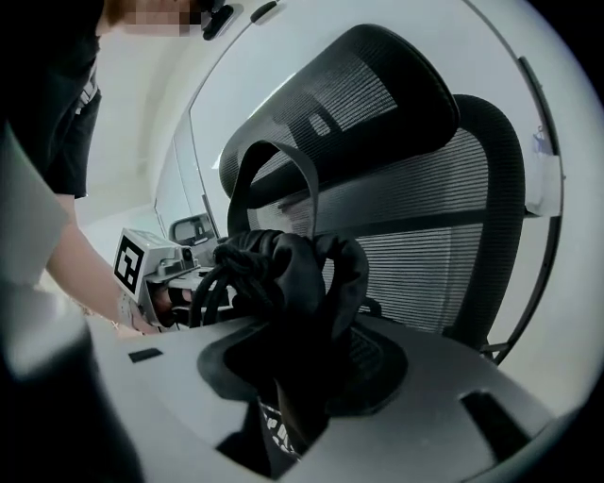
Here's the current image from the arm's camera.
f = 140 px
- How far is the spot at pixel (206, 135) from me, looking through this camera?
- 51.1 centimetres
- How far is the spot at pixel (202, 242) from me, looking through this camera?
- 85.6 centimetres
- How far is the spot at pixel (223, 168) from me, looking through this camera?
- 23.8 centimetres
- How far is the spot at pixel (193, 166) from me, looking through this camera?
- 116.3 centimetres
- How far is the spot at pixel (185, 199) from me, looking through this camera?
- 150.6 centimetres
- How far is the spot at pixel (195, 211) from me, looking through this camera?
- 141.5 centimetres
